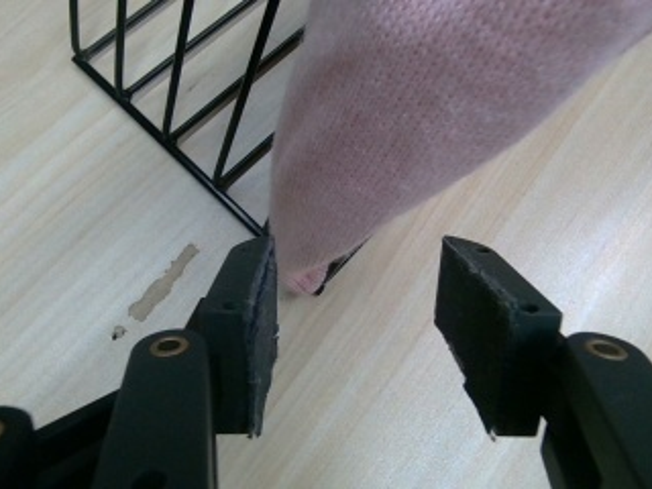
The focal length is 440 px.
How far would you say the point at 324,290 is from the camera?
193 mm

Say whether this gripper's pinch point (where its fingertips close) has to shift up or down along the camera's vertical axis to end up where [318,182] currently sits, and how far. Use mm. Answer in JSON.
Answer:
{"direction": "up", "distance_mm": 22}

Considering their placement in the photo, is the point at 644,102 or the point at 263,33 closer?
the point at 263,33

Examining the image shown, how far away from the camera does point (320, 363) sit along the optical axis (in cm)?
18.5

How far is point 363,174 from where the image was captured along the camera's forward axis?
93 mm

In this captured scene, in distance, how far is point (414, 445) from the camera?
0.593 feet

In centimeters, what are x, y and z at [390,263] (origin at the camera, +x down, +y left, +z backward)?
(0.9, -2.9, -19.8)

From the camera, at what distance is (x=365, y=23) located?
7.4cm

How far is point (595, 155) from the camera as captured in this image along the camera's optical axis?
222 millimetres

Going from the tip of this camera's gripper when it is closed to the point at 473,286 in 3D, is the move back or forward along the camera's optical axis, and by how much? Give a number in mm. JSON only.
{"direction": "back", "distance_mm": 25}

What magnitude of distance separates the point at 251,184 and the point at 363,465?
5.07 inches

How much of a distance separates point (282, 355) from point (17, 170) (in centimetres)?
14.5

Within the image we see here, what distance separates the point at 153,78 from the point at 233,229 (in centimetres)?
8.7

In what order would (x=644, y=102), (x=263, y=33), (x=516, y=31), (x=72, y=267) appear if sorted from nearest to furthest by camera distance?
(x=516, y=31) < (x=263, y=33) < (x=72, y=267) < (x=644, y=102)

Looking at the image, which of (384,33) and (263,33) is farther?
(263,33)

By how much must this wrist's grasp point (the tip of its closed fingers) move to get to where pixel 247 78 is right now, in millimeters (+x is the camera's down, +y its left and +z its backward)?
(-64, 35, -37)

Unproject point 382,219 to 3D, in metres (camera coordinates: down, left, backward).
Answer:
(-0.006, -0.013, -0.102)

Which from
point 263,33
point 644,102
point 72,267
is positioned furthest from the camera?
point 644,102

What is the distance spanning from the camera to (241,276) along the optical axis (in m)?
0.085

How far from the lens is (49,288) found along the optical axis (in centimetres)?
18.3

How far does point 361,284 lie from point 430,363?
45 mm

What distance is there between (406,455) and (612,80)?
0.217m

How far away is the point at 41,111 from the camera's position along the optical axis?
0.667ft

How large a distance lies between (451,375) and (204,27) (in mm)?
205

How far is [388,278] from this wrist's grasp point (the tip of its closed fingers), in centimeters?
8.6

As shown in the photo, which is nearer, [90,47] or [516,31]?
[516,31]

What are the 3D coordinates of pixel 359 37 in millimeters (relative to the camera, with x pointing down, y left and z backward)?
(-36, -6, -76)
